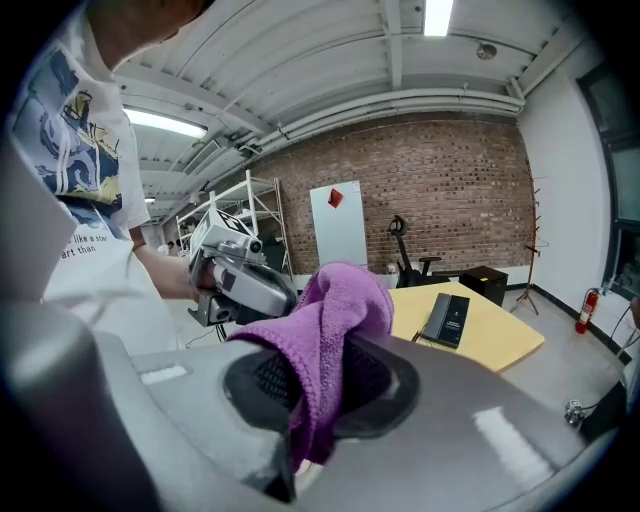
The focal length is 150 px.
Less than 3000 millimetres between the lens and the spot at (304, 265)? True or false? true
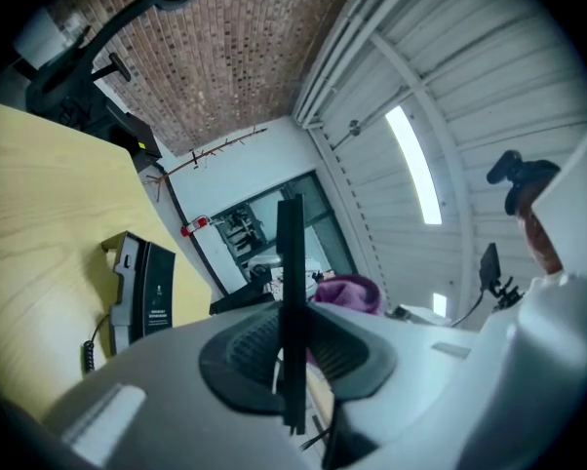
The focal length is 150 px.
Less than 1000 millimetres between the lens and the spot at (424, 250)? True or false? false
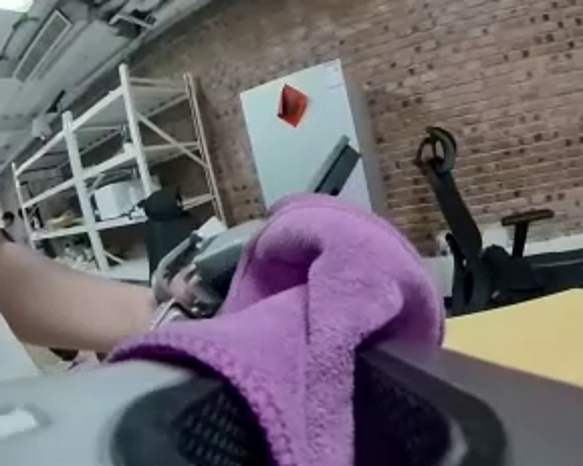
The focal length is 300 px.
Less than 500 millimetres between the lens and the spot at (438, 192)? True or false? false
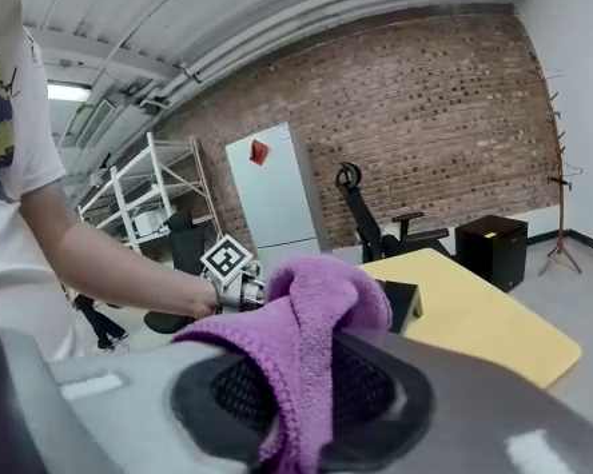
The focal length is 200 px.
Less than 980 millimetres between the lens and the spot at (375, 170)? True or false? false
